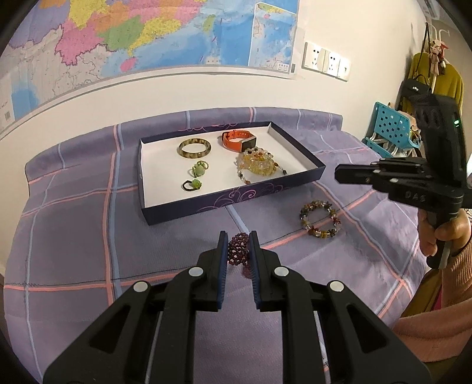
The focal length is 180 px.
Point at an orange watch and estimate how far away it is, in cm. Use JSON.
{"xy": [248, 141], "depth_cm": 33.6}
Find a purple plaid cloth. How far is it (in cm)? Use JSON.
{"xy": [84, 242], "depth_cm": 16.4}
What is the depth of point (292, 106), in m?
0.503
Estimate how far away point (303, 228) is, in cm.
22.9
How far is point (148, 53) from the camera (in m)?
0.261
